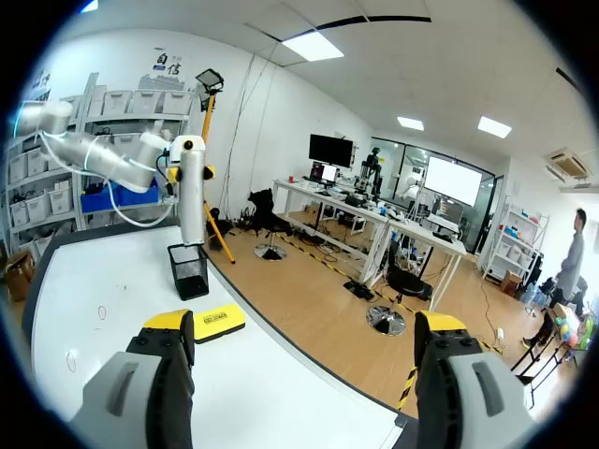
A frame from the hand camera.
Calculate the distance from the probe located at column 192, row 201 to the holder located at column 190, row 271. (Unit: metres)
0.14 m.
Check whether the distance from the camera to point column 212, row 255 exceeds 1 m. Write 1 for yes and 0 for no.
1
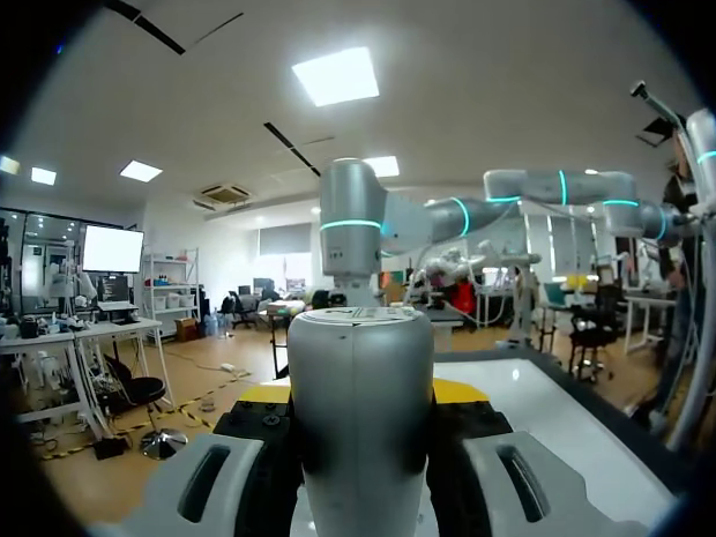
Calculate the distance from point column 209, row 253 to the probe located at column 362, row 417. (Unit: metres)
5.65 m.
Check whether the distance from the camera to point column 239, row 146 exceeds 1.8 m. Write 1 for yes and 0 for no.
1
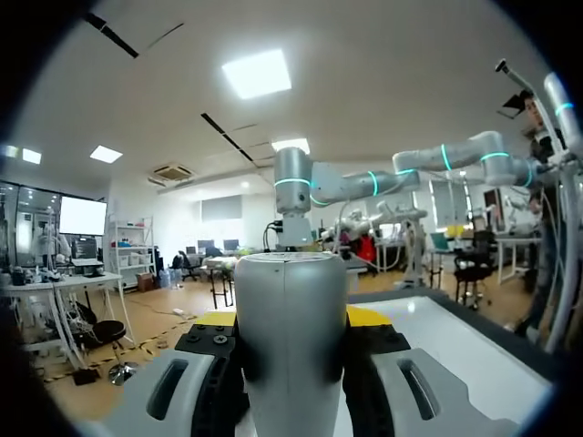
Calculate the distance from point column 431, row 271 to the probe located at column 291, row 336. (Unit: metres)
2.76 m.
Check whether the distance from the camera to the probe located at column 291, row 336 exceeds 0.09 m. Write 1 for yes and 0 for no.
0
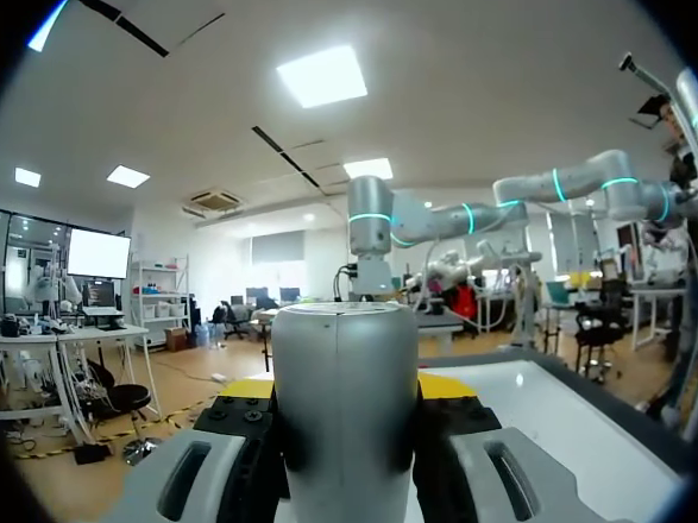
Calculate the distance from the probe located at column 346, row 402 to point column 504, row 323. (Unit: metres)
5.04 m.
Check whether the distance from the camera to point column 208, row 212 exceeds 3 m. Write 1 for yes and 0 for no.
1
